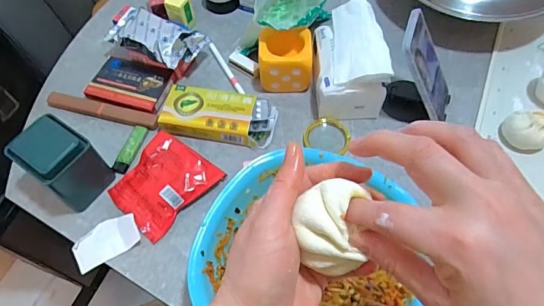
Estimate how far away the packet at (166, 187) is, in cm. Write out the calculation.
Edges: (141, 232), (211, 162)
True size ~ 14.1 cm
Size in pixels = sqrt((211 - 141)**2 + (232 - 162)**2) = 99 px
Focal length ~ 410 px
Depth = focal length * true size / size in pixels = 410 * 14.1 / 99 = 58.4 cm
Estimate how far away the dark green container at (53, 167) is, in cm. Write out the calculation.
Edges: (24, 129), (103, 192)
True size ~ 13.6 cm
Size in pixels = sqrt((103 - 24)**2 + (192 - 129)**2) = 101 px
Depth = focal length * true size / size in pixels = 410 * 13.6 / 101 = 55.2 cm
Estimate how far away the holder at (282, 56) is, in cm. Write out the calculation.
Edges: (285, 30), (284, 93)
True size ~ 10.1 cm
Size in pixels = sqrt((285 - 284)**2 + (93 - 30)**2) = 63 px
Depth = focal length * true size / size in pixels = 410 * 10.1 / 63 = 65.7 cm
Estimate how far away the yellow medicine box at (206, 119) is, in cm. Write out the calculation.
Edges: (161, 108), (250, 122)
True size ~ 14.1 cm
Size in pixels = sqrt((250 - 161)**2 + (122 - 108)**2) = 90 px
Depth = focal length * true size / size in pixels = 410 * 14.1 / 90 = 64.2 cm
